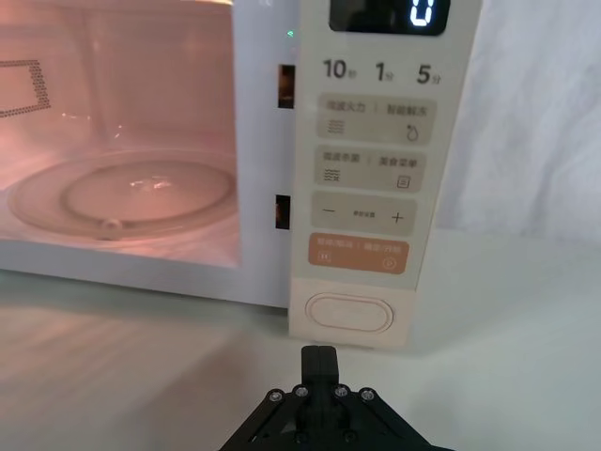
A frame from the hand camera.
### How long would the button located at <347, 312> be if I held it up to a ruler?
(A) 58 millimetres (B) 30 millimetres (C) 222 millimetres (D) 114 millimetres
A

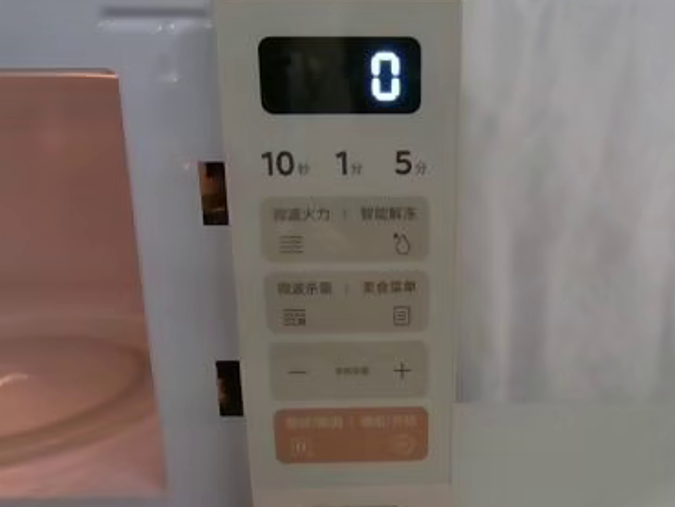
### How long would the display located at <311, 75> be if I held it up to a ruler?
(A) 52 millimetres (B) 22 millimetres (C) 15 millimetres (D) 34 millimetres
A

